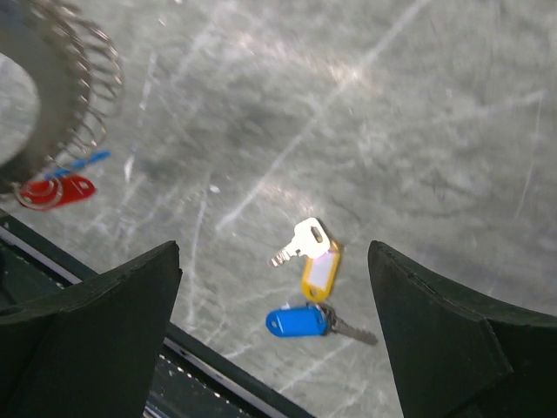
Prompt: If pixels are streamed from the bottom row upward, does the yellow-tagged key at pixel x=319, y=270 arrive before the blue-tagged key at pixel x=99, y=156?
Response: yes

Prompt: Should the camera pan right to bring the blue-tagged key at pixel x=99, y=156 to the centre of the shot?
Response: no

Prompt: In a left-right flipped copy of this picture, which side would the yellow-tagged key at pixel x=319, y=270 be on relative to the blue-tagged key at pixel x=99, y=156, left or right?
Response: left

